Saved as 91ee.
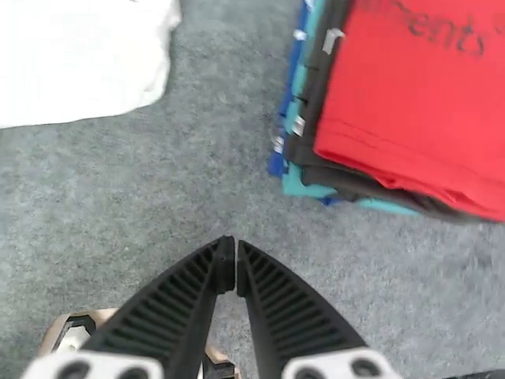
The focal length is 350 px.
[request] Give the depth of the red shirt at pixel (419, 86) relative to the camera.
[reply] 191mm
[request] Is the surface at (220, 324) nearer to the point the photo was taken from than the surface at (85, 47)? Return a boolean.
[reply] False
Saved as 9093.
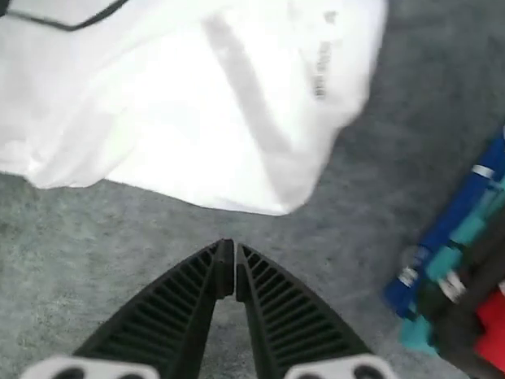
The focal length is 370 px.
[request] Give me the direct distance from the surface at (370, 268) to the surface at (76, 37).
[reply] 200mm
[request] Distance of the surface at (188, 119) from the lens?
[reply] 183mm
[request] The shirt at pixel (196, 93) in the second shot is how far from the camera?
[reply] 180mm
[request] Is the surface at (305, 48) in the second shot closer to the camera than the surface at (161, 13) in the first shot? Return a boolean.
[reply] True
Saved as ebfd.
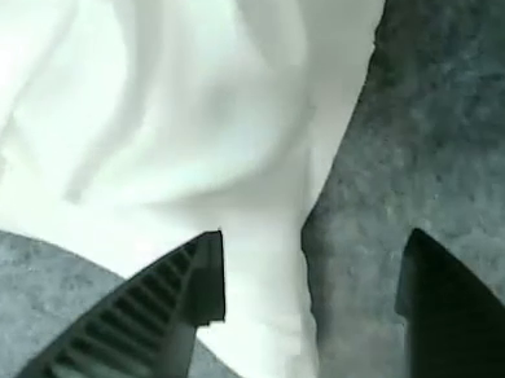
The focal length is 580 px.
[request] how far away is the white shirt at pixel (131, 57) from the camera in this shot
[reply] 105mm
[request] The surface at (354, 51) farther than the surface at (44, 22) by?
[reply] 36mm
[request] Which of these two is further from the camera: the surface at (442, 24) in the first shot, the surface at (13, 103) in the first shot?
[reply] The surface at (13, 103) in the first shot
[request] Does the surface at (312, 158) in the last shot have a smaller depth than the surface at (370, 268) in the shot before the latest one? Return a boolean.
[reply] True
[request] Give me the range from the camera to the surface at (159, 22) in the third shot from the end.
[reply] 220mm
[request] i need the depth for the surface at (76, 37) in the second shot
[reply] 174mm
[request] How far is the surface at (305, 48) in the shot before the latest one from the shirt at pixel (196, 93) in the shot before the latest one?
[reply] 56mm
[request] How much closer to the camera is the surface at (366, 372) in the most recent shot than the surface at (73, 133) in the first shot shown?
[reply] 55mm
